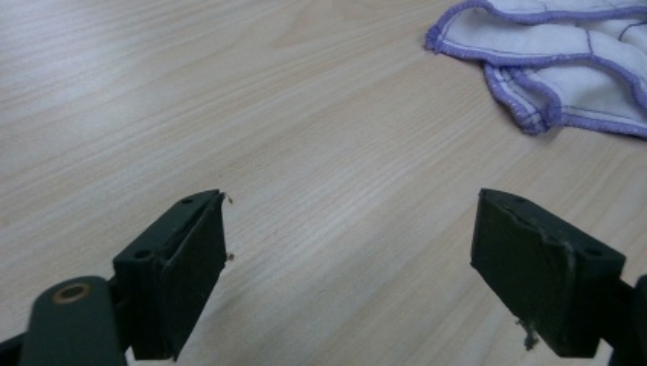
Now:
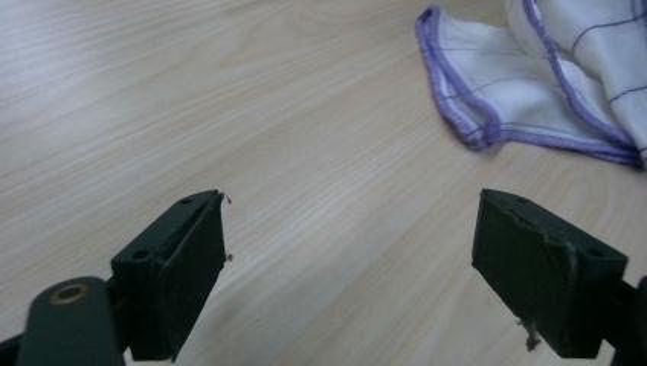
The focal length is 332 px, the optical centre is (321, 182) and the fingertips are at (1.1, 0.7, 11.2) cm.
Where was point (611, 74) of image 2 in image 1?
out of view
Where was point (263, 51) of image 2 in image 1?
[312, 32]
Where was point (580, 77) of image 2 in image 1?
[644, 63]
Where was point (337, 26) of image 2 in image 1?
[385, 9]
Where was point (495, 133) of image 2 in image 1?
[555, 116]
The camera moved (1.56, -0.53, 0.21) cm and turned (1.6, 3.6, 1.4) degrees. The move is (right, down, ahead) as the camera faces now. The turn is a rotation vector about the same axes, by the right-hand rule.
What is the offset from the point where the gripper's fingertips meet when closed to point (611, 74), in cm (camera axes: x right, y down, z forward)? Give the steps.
Same point in image 1: out of view, so can't triangulate
Estimated depth ≈ 20.6 cm
Right of the camera ≈ 18.2 cm
Down from the camera ≈ -6.8 cm
From the fingertips = (right, down, depth) − fingertips = (18.2, -6.8, 20.6) − (1.1, 0.7, 11.2) = (17.1, -7.5, 9.4) cm
Would closing now pinch that exact spot? no
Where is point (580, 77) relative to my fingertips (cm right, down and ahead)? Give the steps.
Same point in image 1: (644, 63)
Lens distortion: small, but the shift is too small to rely on once the turn is undone
Estimated depth ≈ 22.0 cm
Right of the camera ≈ 17.4 cm
Down from the camera ≈ -7.1 cm
From the fingertips = (right, down, depth) − fingertips = (17.4, -7.1, 22.0) − (1.1, 0.7, 11.2) = (16.3, -7.8, 10.8) cm
Would closing now pinch that exact spot? no
